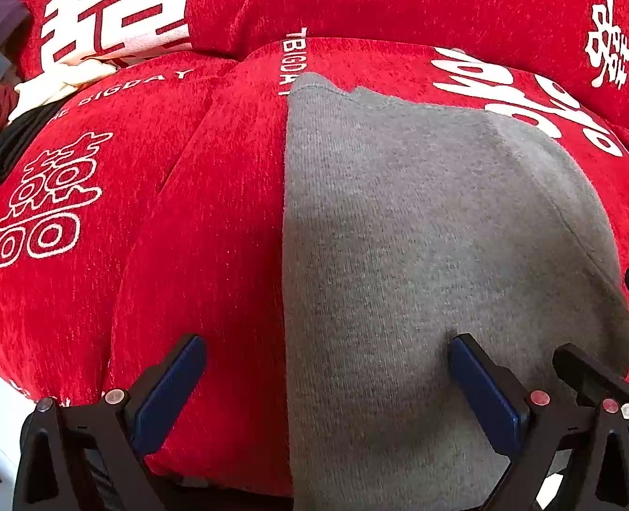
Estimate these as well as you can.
Give me the depth of pixel (391, 118). (in meters)
Roughly 0.182 m
Would you say pixel (149, 243) or pixel (180, 309) is farther from the camera?
Pixel (149, 243)
Now determine: pixel (370, 197) or pixel (439, 147), which is farther from the camera?
Pixel (439, 147)
